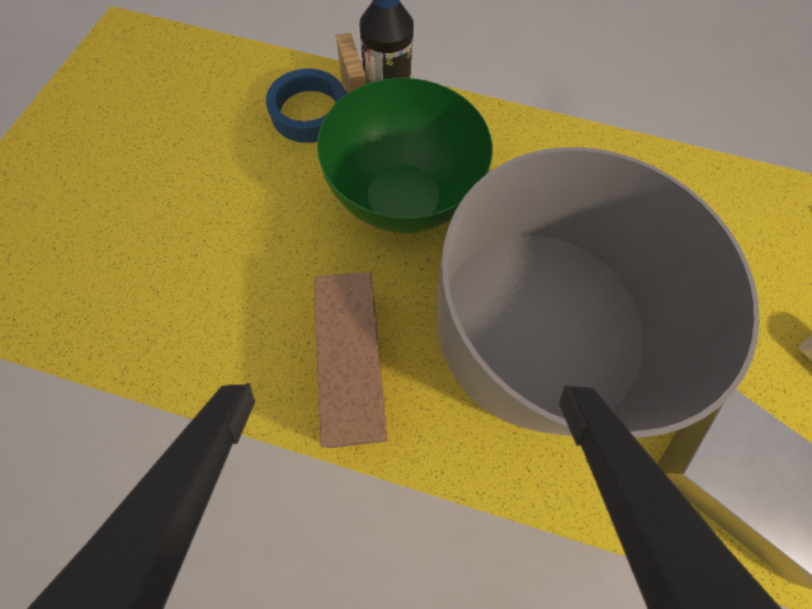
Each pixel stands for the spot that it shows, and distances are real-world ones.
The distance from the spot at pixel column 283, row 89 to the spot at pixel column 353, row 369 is 39.3 cm.
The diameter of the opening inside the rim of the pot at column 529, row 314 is 23.3 cm.
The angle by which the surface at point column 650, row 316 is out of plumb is 7°.
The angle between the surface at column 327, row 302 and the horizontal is 0°.
